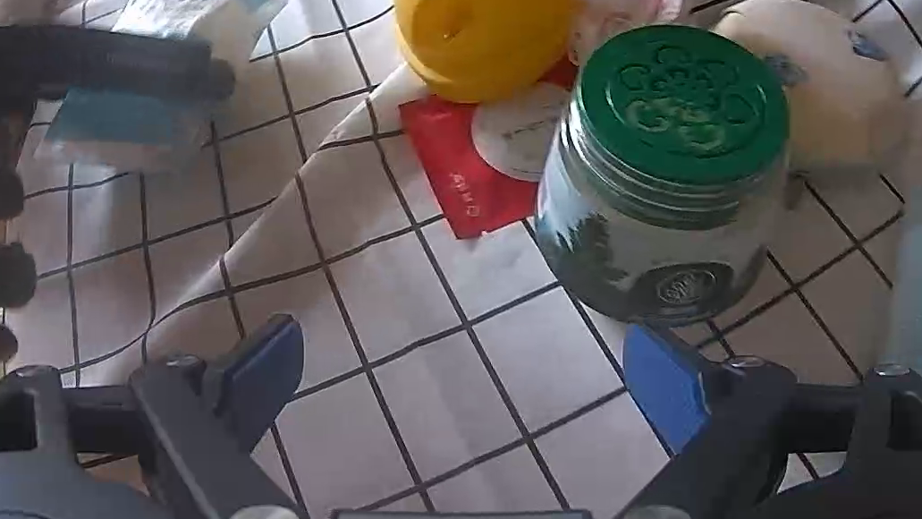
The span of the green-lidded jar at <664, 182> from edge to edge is 7 cm.
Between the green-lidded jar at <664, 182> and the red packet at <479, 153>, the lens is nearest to the green-lidded jar.
